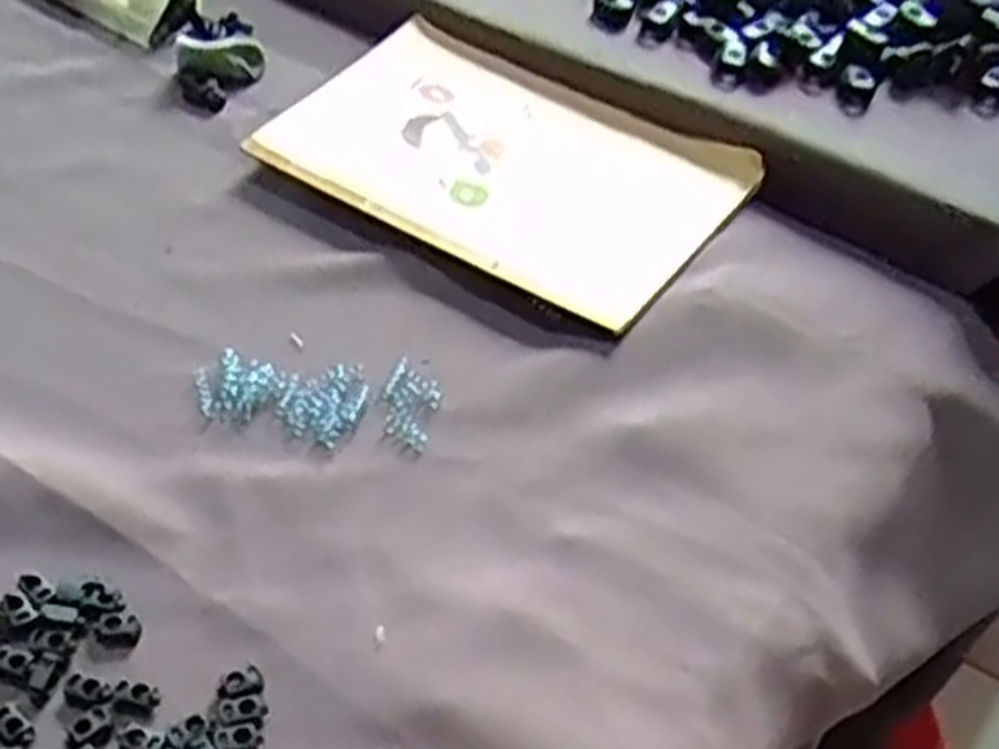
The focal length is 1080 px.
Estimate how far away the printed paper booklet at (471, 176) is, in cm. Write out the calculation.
Endpoints: (244, 143), (760, 180)
Actual size ≈ 24.3 cm
Size in the image = sqrt((760 - 244)^2 + (180 - 143)^2) = 517 px
Depth = focal length * actual size / size in the image = 1080 * 24.3 / 517 = 50.8 cm
